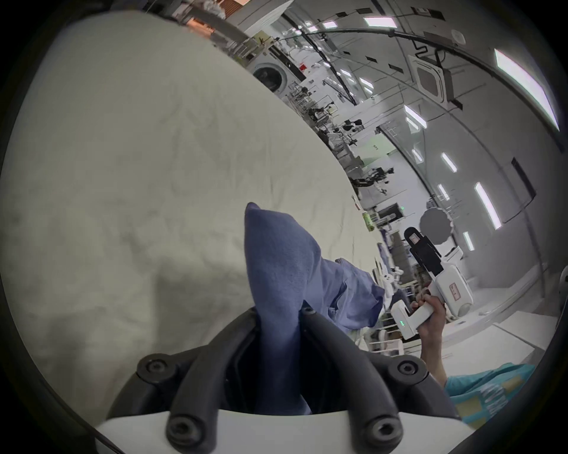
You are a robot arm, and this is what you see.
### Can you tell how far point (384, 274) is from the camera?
831 mm

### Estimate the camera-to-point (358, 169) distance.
4925 mm

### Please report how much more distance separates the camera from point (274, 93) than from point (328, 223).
1119 mm

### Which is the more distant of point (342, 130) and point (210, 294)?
point (342, 130)

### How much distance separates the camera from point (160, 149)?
139 mm

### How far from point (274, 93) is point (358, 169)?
4235 mm

